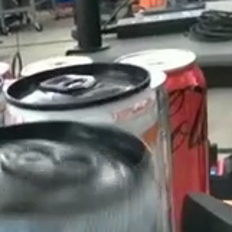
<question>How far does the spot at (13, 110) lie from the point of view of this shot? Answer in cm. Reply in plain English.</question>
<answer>Looks like 15 cm.</answer>
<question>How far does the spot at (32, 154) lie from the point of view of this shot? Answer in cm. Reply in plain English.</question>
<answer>Looks like 10 cm.</answer>
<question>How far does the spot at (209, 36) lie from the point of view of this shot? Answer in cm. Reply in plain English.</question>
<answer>Looks like 92 cm.</answer>
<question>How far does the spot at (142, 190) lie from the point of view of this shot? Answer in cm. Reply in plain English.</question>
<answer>Looks like 9 cm.</answer>
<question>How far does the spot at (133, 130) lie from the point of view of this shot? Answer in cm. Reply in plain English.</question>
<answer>Looks like 16 cm.</answer>
